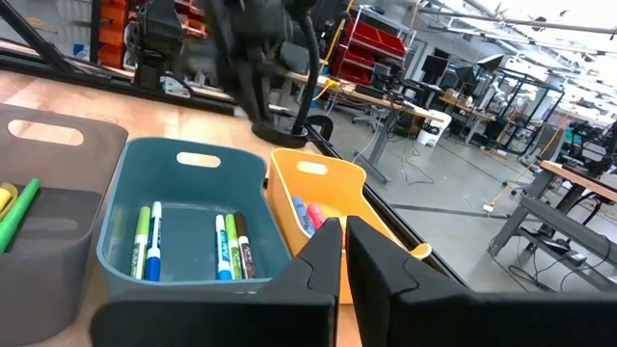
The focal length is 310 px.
Input: in the picture how much farther away the spot at pixel column 515, row 144 is than the spot at pixel column 30, row 239
(Unit: meters) Answer in JSON.
Output: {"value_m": 4.643}
Input: Need the closer of the spot at pixel column 287, row 226 and the spot at pixel column 508, row 192 to the camera. Answer in JSON.
Output: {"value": "spot at pixel column 287, row 226"}
Input: Where along the depth axis is the spot at pixel column 163, row 128, counting from the camera? (Unit: meters) Answer in JSON.
Output: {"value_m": 0.551}
